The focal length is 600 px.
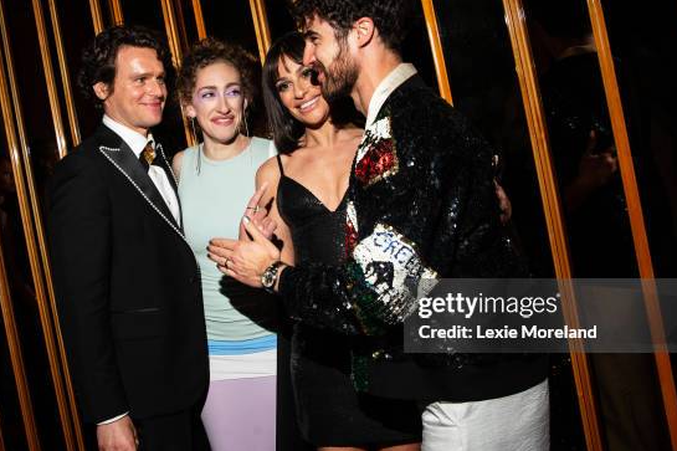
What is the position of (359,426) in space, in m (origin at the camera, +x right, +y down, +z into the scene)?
(0.06, 0.55, 1.64)

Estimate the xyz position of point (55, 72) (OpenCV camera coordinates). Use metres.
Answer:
(-1.32, -0.71, 2.80)

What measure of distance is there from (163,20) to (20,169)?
900mm

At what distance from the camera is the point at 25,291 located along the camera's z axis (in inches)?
109

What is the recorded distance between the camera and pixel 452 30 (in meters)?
2.03

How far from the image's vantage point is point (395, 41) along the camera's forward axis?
1359 millimetres

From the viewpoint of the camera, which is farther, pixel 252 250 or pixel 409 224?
pixel 252 250

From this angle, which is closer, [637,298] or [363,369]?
[363,369]

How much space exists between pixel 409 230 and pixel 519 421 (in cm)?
48

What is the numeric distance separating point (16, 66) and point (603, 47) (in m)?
2.37

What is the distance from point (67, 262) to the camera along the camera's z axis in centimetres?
162

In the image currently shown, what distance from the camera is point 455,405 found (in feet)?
3.95

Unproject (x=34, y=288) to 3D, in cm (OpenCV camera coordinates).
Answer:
(-143, 30, 280)

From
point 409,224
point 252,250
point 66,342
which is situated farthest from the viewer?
point 66,342

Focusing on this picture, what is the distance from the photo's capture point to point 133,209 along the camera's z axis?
5.57 ft

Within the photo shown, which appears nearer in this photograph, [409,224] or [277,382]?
[409,224]

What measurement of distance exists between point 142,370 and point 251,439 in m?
0.42

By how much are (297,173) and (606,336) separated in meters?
1.13

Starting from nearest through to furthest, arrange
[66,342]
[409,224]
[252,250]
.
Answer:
[409,224], [252,250], [66,342]

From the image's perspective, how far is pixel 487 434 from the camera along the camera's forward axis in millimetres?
1203

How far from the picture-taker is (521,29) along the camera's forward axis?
193 cm

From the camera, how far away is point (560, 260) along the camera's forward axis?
1943 mm

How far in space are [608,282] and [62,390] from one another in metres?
2.18
